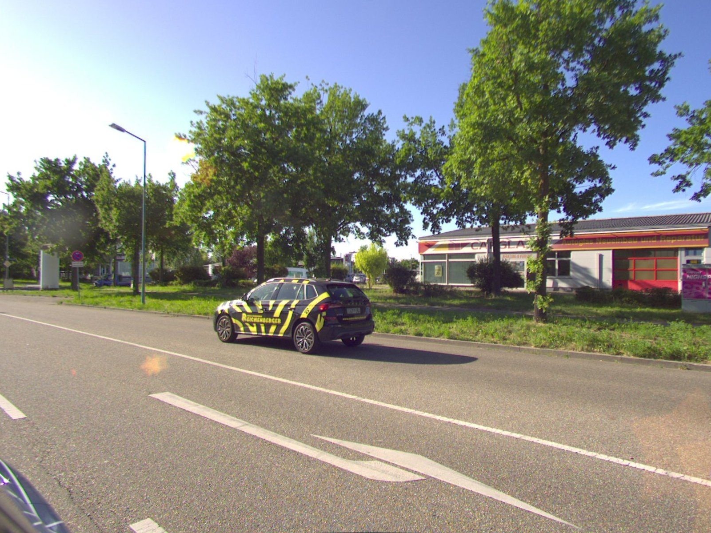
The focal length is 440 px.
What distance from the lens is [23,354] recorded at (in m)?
8.79

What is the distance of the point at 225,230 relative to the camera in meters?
22.6

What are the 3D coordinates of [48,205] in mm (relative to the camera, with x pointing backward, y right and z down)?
(-32767, -22166, -4293)

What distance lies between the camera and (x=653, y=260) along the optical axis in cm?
2651

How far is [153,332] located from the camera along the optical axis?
512 inches

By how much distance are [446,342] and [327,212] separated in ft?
29.7

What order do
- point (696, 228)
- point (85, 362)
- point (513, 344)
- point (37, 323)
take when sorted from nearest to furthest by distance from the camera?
point (85, 362)
point (513, 344)
point (37, 323)
point (696, 228)

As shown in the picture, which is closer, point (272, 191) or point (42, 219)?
point (272, 191)

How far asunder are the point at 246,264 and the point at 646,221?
48.2 metres

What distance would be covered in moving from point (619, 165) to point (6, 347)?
14.8 meters

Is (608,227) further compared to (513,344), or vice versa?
(608,227)

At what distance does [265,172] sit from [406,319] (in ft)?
32.9

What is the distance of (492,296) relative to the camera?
2141 cm

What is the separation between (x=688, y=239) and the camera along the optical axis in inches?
990

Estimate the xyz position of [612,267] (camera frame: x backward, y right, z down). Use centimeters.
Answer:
(-2772, 1639, 3)

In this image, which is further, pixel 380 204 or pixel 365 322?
pixel 380 204

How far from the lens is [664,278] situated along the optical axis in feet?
85.7

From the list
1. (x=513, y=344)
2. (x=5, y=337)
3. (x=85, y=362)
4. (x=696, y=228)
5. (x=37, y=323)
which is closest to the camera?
(x=85, y=362)

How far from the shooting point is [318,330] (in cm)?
881

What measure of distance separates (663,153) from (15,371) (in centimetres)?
2054

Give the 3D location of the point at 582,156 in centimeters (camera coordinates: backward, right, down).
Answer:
(-1068, 558, -262)

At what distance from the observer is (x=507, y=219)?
70.7 ft

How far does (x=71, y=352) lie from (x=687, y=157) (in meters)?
20.1
